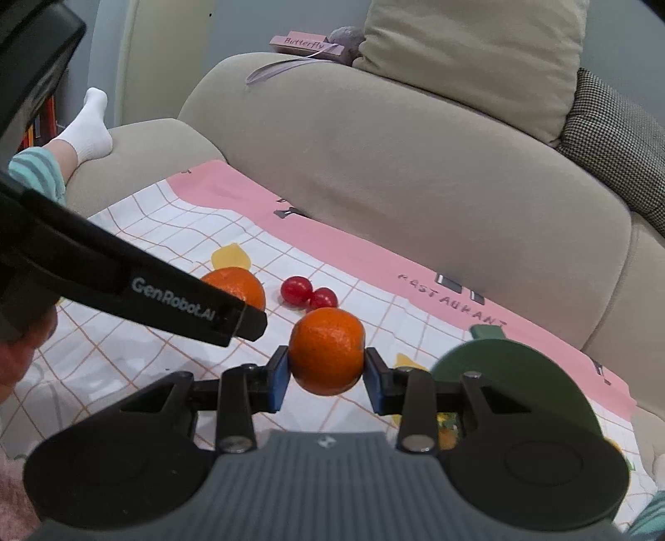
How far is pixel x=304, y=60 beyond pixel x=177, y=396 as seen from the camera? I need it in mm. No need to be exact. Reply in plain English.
Pixel x=304, y=60 sits deeper in the scene than pixel x=177, y=396, by 452 millimeters.

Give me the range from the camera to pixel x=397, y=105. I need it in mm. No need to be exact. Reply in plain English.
Pixel x=397, y=105 lies at roughly 456 millimeters from the camera.

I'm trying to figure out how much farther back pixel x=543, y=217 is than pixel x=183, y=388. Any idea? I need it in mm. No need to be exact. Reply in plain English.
Pixel x=543, y=217 sits deeper in the scene than pixel x=183, y=388, by 319 millimeters.

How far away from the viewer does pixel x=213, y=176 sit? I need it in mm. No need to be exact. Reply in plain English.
Along the camera's viewing axis, pixel x=213, y=176 is 523 millimeters out.

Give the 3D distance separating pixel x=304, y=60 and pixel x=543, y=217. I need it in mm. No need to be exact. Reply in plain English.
The vector from pixel x=304, y=60 to pixel x=543, y=217 has a length of 541 millimeters.

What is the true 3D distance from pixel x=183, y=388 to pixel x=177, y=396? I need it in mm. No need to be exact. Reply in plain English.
As the crow flies, pixel x=183, y=388 to pixel x=177, y=396 is 6 millimeters.

